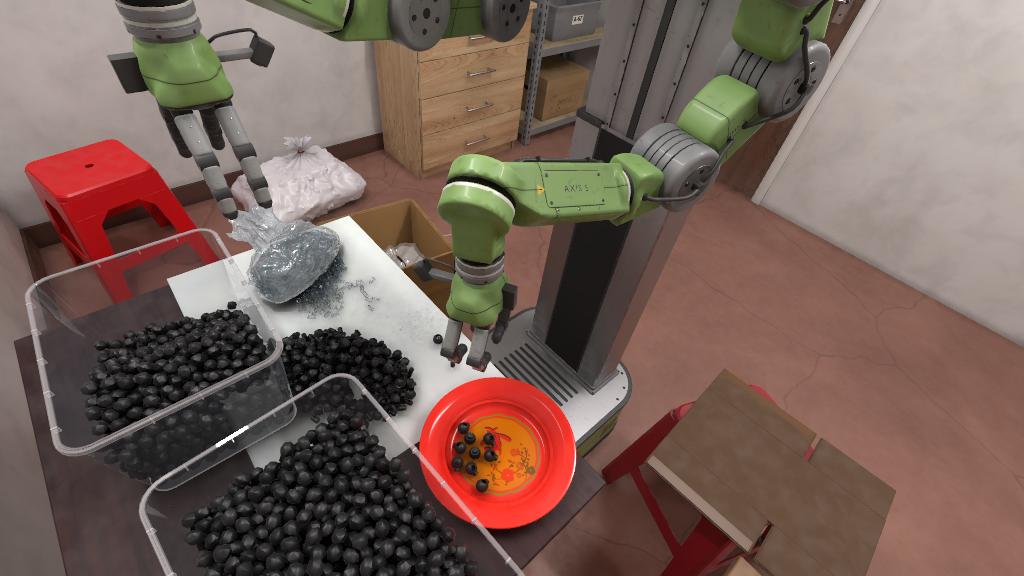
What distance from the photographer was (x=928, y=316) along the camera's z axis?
214.7 cm

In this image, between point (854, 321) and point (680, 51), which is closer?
point (680, 51)

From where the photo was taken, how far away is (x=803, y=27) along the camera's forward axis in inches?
20.51

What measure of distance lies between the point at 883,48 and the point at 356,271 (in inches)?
95.92

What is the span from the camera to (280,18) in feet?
6.377

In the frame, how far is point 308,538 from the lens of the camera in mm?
539

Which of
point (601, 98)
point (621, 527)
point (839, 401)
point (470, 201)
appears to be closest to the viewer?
point (470, 201)

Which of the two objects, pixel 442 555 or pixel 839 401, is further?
pixel 839 401

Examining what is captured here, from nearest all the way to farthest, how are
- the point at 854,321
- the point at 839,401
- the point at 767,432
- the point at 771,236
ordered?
the point at 767,432 < the point at 839,401 < the point at 854,321 < the point at 771,236

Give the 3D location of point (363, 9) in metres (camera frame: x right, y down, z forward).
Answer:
(-0.173, -0.325, 0.532)

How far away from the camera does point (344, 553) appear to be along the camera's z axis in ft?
1.769

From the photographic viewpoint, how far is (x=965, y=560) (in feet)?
4.524

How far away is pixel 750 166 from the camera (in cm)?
264.0

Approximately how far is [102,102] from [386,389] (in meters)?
1.864

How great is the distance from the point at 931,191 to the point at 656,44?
2121 millimetres

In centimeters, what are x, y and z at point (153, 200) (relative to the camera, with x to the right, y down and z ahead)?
(-126.9, -31.0, 161.2)

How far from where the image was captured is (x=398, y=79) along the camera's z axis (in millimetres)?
2226

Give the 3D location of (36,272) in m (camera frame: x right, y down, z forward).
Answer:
(-1.717, -0.056, 1.644)

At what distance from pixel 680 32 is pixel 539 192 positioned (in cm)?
45.9

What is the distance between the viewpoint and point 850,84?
2.136 metres

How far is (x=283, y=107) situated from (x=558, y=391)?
1.878 metres

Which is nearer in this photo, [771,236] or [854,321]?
[854,321]

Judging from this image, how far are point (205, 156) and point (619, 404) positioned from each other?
118.0 centimetres
